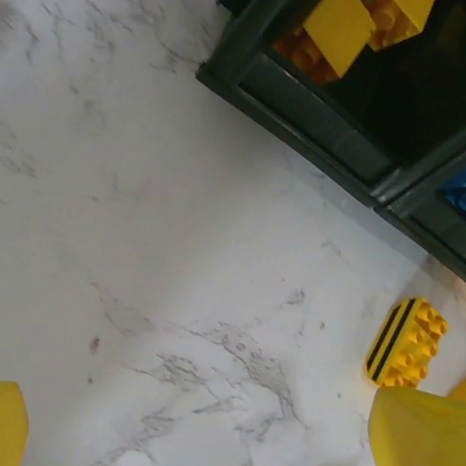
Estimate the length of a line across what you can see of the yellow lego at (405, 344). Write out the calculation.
Actual size ≈ 3.5 cm
Opposite edges: (379, 331), (431, 357)
Apparent size = sqrt((431 - 379)^2 + (357 - 331)^2) = 58 px
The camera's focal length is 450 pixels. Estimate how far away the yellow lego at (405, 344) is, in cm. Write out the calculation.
Depth = focal length * actual size / apparent size = 450 * 3.5 / 58 = 27.2 cm
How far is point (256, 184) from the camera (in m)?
0.238
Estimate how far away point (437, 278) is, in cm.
31.1
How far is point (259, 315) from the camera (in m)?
0.243
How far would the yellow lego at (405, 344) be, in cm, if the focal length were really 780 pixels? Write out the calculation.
Depth = focal length * actual size / apparent size = 780 * 3.5 / 58 = 47.1 cm
